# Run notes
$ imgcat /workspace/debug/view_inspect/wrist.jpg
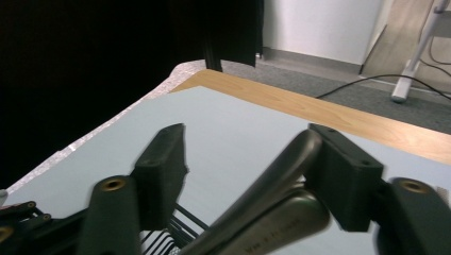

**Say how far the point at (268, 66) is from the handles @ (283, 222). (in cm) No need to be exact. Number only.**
188

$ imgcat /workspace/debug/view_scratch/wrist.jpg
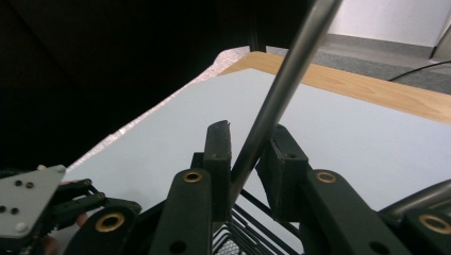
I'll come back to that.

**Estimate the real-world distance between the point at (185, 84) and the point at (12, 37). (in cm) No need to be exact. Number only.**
78

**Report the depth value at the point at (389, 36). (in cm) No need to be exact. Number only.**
147

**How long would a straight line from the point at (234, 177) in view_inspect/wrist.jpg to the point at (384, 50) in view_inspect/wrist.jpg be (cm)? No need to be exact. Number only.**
206

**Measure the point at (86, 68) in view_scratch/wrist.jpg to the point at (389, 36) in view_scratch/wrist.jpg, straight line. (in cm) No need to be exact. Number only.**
175

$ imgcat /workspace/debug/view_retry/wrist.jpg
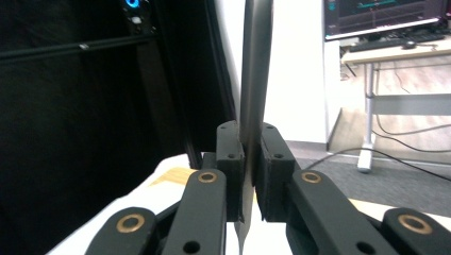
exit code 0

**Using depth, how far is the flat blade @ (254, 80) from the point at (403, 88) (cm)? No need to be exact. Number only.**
319

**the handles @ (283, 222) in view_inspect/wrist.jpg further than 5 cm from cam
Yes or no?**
yes

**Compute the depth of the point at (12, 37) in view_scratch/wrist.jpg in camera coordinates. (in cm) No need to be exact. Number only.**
81

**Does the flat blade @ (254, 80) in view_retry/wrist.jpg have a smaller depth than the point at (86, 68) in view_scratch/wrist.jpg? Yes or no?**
yes

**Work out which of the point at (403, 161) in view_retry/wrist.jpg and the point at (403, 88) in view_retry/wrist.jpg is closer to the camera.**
point at (403, 161) in view_retry/wrist.jpg

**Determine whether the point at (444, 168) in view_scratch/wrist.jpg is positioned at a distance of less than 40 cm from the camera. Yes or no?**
yes

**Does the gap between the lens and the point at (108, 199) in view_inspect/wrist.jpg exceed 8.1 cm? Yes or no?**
no

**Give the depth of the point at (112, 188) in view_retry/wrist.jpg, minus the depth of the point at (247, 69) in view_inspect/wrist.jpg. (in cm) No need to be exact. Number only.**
-49

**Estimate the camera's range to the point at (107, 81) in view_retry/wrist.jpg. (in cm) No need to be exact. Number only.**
131

